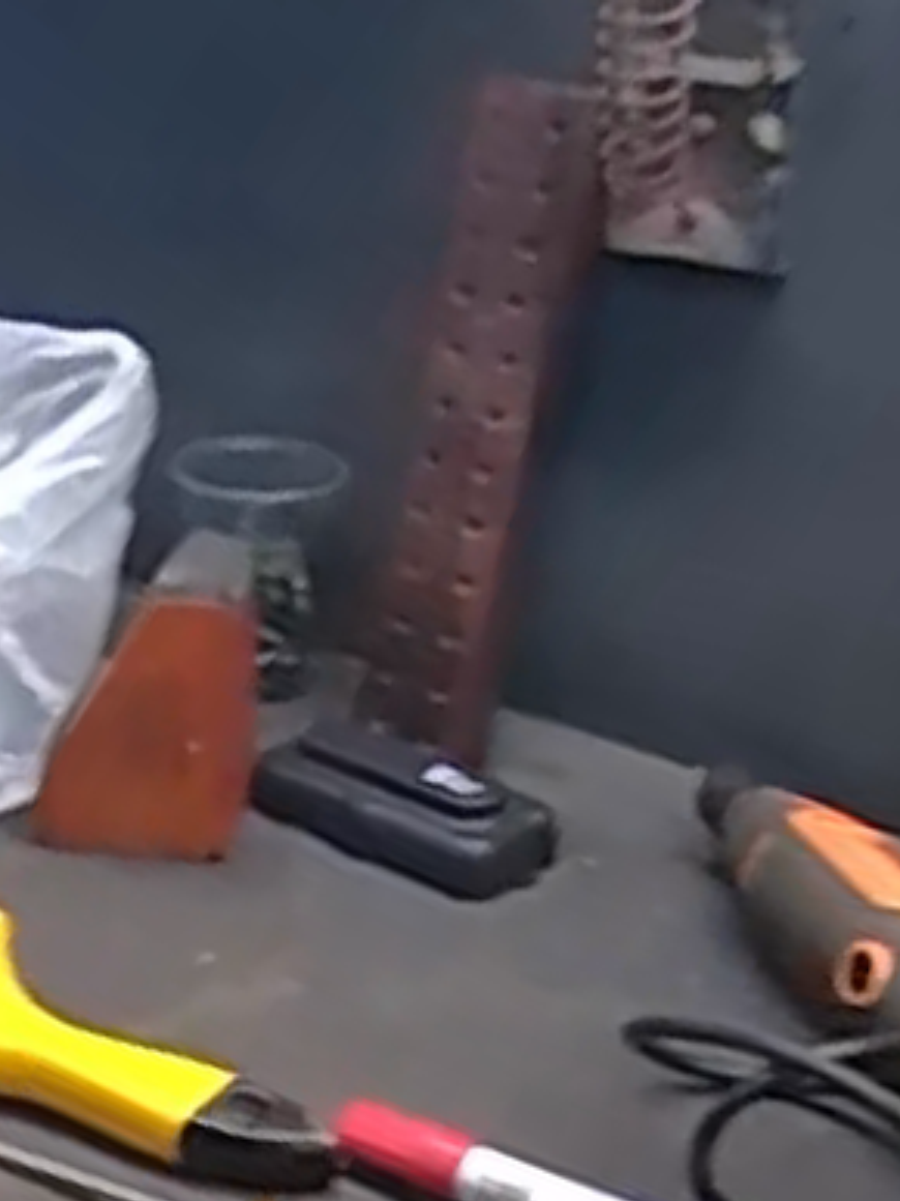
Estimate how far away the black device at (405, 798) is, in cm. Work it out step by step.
Opposite edges: (268, 750), (547, 867)
True span ≈ 10.6 cm
Apparent span = √((547 - 268)² + (867 - 750)²) = 303 px
Focal length ≈ 2050 px
Depth = focal length × true span / apparent span = 2050 × 10.6 / 303 = 71.7 cm
